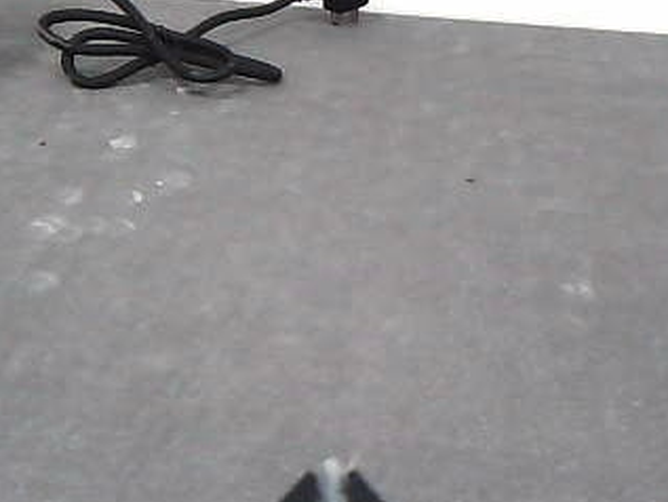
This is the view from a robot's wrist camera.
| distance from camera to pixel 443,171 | 0.503 m |
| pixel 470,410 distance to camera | 0.332 m |
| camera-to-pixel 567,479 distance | 0.305 m |
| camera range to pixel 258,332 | 0.366 m |
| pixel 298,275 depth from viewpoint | 0.404 m |
